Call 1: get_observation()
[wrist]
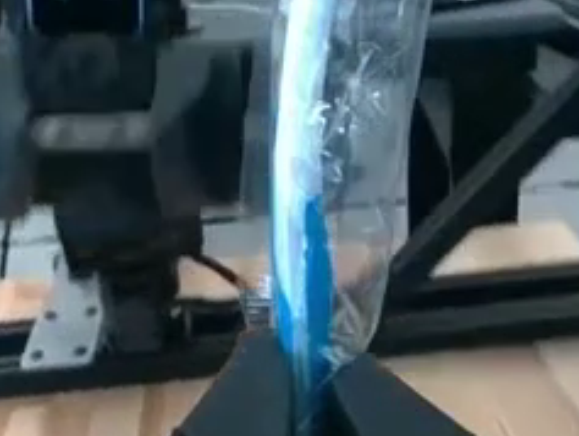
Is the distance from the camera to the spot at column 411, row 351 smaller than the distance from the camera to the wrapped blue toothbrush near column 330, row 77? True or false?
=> False.
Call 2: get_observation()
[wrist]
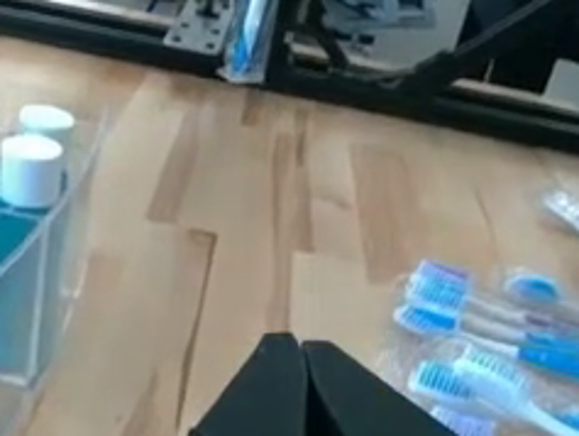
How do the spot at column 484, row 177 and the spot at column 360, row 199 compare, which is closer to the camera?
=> The spot at column 360, row 199.
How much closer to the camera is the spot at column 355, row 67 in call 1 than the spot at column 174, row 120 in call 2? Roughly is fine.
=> 20 inches.
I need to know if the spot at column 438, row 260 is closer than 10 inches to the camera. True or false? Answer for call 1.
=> False.
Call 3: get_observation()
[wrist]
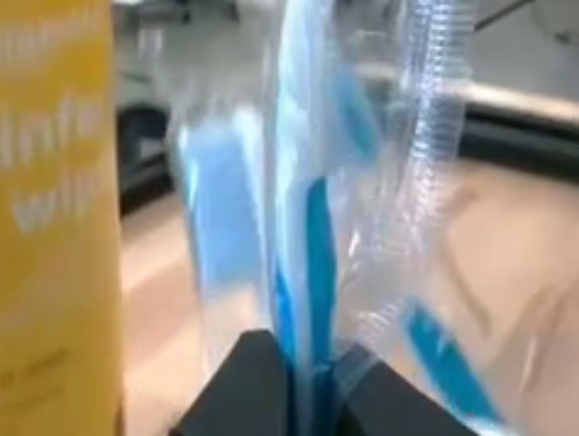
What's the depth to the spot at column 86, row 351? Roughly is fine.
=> Approx. 8 inches.
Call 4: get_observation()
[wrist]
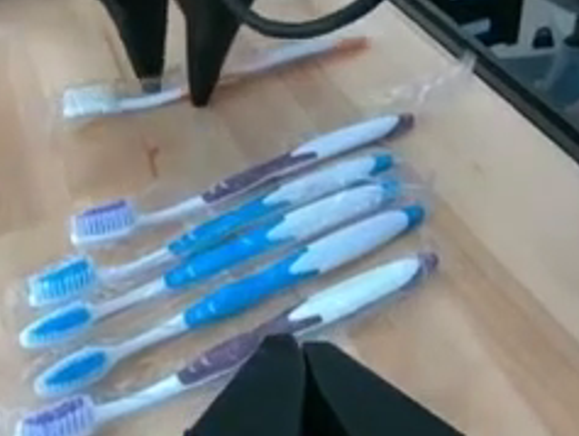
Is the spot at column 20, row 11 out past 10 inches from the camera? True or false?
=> True.
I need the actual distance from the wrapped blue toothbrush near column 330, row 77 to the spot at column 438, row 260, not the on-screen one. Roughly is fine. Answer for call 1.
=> Approx. 18 inches.
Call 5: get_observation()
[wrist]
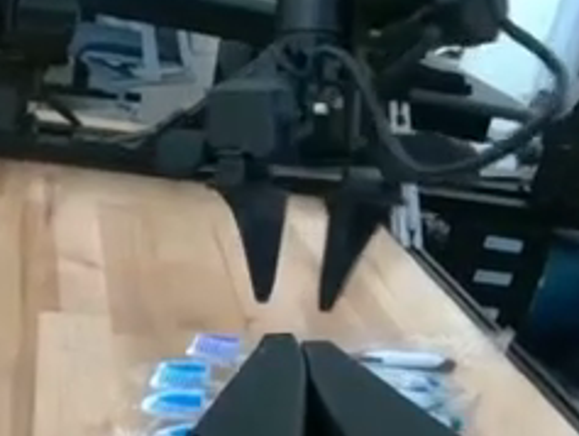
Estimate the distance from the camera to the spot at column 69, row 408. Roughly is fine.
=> Approx. 15 inches.
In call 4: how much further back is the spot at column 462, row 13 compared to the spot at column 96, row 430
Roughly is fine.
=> Approx. 20 inches.
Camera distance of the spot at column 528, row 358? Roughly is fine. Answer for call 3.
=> Approx. 15 inches.
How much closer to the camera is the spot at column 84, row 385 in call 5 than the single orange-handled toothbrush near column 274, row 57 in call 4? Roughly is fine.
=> 4 inches.
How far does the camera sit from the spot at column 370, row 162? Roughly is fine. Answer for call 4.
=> Approx. 16 inches.
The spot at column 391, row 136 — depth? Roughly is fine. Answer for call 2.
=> Approx. 27 inches.
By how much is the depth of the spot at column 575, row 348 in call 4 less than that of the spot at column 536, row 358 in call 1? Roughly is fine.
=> 8 inches.
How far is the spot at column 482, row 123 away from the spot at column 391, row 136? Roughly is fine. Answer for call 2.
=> Approx. 4 inches.
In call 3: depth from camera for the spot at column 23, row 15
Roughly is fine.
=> Approx. 6 inches.
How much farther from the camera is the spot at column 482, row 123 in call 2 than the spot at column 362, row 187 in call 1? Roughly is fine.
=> 25 inches.
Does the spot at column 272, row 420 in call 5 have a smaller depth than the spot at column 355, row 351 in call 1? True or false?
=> True.
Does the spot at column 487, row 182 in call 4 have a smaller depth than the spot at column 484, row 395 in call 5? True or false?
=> True.
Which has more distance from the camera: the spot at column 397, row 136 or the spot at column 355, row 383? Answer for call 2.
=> The spot at column 397, row 136.
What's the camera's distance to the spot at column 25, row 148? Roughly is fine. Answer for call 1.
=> Approx. 11 inches.
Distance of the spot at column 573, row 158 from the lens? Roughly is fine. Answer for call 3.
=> Approx. 22 inches.
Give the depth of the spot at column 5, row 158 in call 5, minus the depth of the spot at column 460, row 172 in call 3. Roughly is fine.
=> 5 inches.
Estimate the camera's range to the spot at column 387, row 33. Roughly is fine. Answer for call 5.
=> Approx. 18 inches.
